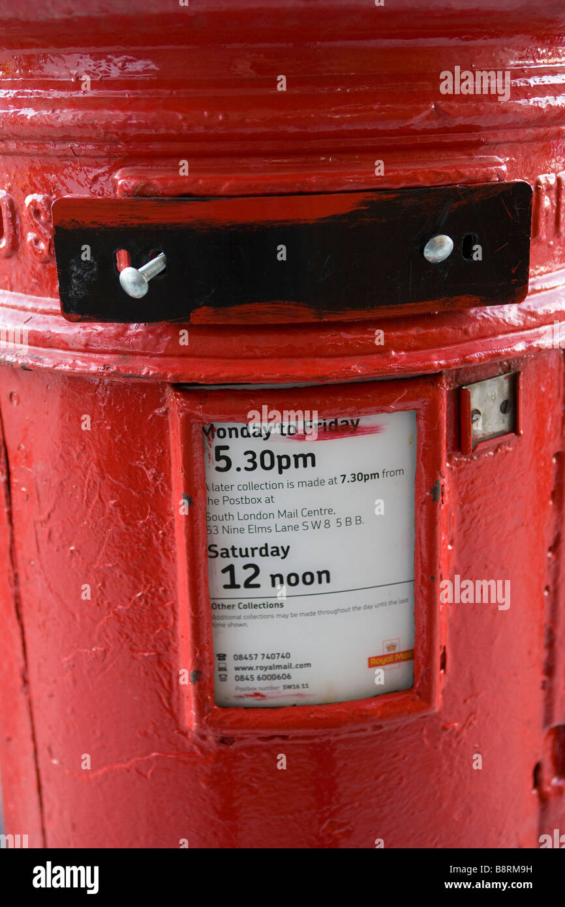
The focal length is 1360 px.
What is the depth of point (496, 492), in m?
0.857
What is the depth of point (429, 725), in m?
0.883
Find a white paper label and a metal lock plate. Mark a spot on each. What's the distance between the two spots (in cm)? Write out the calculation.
White paper label: pixel (312, 558), depth ≈ 83.1 cm
Metal lock plate: pixel (295, 254), depth ≈ 75.3 cm
Gap across the image ≈ 17.5 cm
Depth gap = 83.1 − 75.3 = 7.8 cm
Distance = √(gap across the image² + depth gap²) = √(17.5² + 7.8²) = 19.2 cm
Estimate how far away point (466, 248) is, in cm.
76.9
